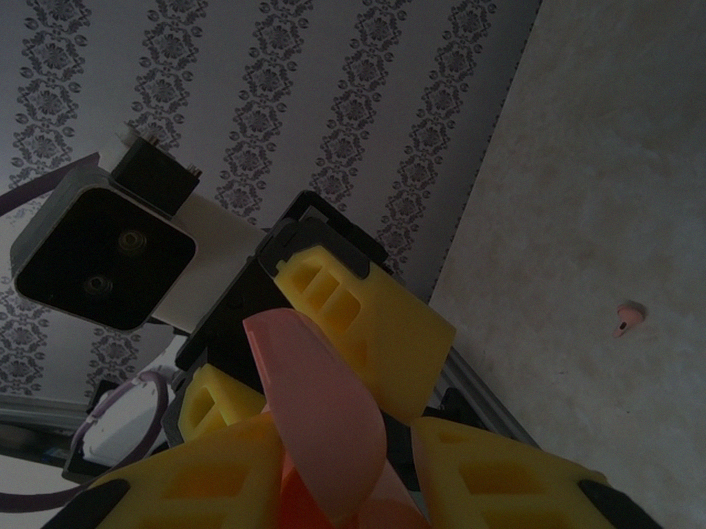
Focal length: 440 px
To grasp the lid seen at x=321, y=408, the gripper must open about 1.7cm.
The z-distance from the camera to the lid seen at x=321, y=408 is 7.4cm.
